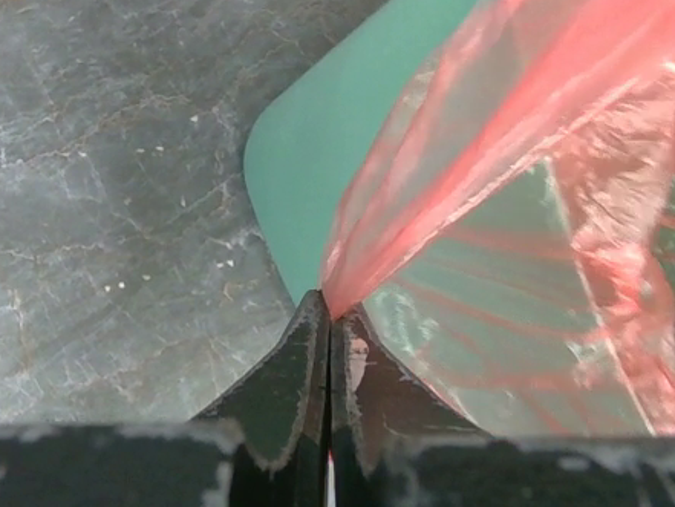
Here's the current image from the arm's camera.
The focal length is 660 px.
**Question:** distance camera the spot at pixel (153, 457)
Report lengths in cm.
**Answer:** It's roughly 3.3 cm from the lens.

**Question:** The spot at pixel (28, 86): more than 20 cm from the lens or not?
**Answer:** Yep

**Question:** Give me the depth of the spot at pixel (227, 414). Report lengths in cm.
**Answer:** 8.3 cm from the camera.

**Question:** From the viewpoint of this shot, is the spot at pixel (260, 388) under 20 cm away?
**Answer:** Yep

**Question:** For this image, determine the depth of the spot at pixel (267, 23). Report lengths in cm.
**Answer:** It's roughly 39.1 cm from the lens.

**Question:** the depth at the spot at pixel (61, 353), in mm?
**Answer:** The spot at pixel (61, 353) sits about 343 mm away.

